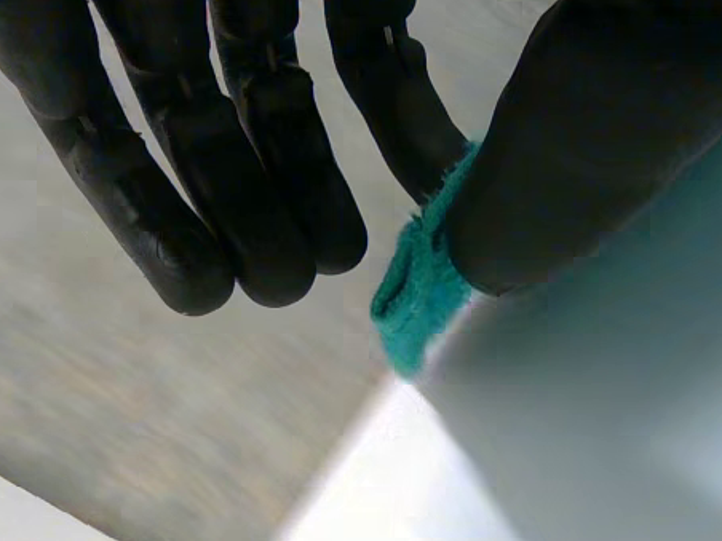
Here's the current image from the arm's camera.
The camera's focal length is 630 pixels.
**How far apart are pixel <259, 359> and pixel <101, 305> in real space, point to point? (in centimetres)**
Roughly 13.5 centimetres.

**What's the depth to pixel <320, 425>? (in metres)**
The depth is 0.545 metres.

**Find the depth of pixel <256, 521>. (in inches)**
About 21.1 inches from the camera.

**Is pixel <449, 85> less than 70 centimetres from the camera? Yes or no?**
Yes

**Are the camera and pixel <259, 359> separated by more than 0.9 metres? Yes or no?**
No

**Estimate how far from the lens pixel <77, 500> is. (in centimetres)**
Somewhere near 49.6 centimetres.

